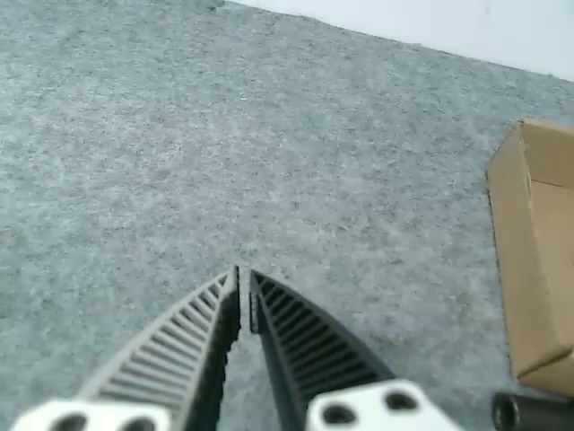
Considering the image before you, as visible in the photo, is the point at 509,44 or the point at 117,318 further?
the point at 509,44

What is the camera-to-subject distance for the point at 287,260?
24.8 cm

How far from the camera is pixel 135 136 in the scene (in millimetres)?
290

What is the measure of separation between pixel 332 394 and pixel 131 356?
1.78 inches

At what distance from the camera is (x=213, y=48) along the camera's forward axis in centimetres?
35.9

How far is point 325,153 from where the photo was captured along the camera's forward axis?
301mm

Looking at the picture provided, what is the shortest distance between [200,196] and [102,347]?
10.8 centimetres

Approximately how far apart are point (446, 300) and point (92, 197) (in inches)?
8.98

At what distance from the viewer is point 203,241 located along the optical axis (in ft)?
0.81

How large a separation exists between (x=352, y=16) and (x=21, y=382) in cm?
41.0

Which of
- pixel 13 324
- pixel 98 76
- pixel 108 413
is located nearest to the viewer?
pixel 108 413

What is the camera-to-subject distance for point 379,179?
29.3 cm

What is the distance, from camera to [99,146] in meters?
0.28

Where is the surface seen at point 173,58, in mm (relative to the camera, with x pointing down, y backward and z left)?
(-137, -344, 96)

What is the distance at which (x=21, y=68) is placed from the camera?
1.043ft

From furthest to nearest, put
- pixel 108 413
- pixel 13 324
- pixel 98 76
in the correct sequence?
pixel 98 76 > pixel 13 324 > pixel 108 413

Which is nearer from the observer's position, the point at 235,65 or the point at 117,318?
the point at 117,318

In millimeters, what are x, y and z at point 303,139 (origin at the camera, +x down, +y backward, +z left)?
(-61, -307, -13)

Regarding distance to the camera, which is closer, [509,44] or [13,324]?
[13,324]

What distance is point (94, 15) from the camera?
0.37m

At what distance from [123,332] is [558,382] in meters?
0.23

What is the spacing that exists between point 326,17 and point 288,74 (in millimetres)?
117

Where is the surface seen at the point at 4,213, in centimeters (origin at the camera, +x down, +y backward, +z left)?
(-0.4, -24.2, 16.9)
